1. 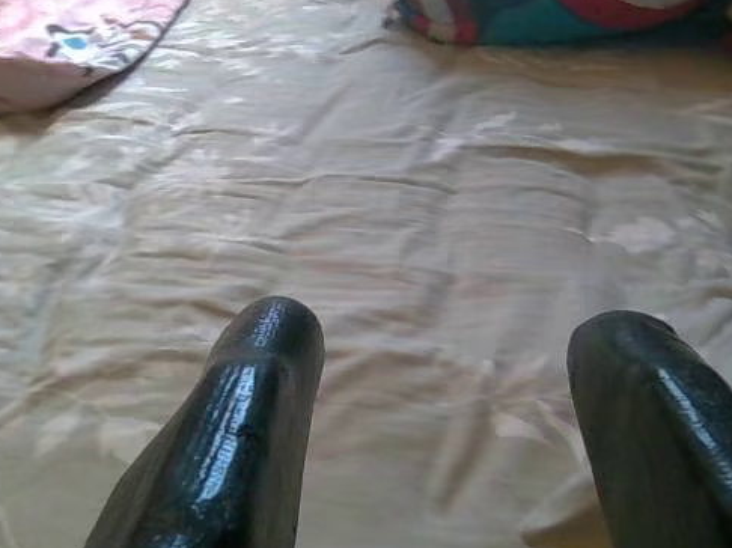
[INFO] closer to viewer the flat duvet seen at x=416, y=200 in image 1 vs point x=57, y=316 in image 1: Point x=57, y=316 in image 1
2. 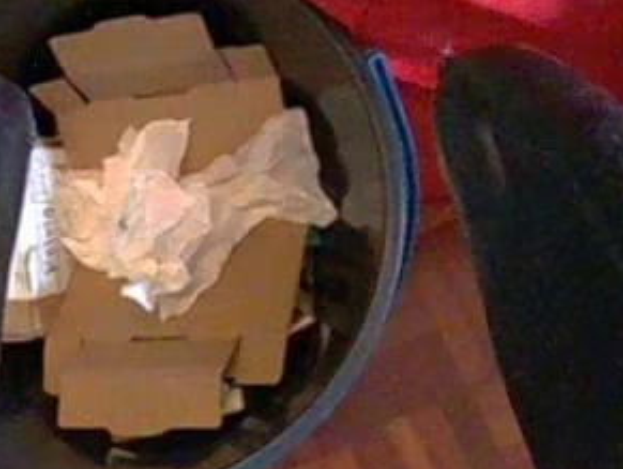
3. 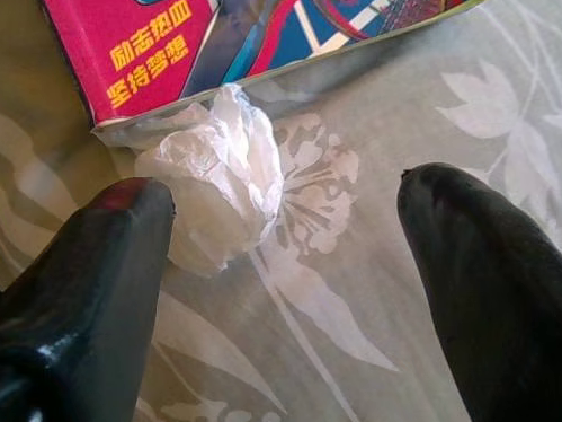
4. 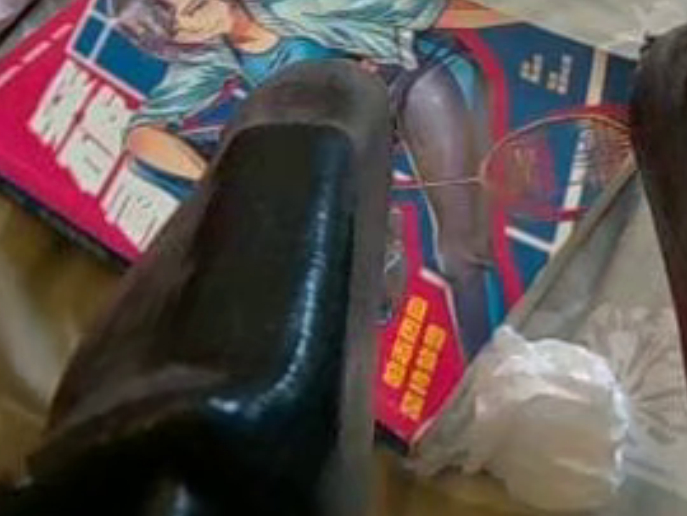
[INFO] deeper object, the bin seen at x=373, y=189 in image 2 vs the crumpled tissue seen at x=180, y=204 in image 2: The crumpled tissue
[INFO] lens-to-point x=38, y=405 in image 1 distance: 15 in
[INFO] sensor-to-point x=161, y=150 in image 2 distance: 21 in
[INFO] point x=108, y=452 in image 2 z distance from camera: 19 in
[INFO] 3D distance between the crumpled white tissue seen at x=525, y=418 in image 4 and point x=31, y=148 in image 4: 7 in
